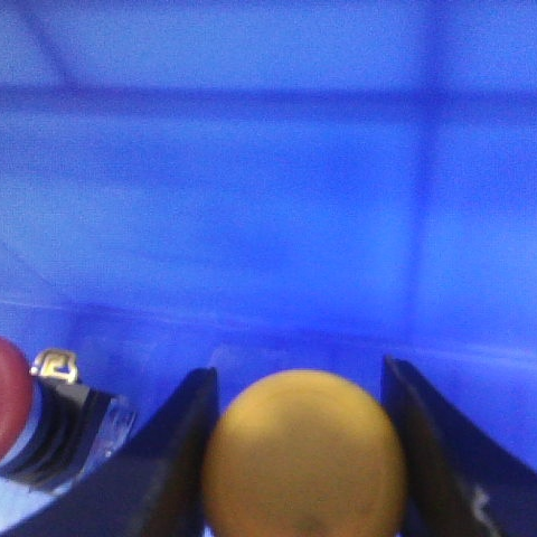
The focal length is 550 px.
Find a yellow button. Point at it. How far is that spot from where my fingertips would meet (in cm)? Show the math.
Where the fingertips would meet: at (303, 406), depth ≈ 11.7 cm
Yellow button: at (304, 461), depth ≈ 9.4 cm
Ahead = object depth − fingertip depth = 9.4 − 11.7 = -2.3 cm
Right of the fingertips ≈ 0.0 cm
Down from the fingertips ≈ 0.3 cm
Straight-line distance = √(ahead² + right² + down²) = √((-2.3)² + 0.0² + 0.3²) = 2.3 cm
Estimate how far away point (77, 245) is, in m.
0.186
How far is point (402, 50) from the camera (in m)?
0.097
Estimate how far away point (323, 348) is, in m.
0.216
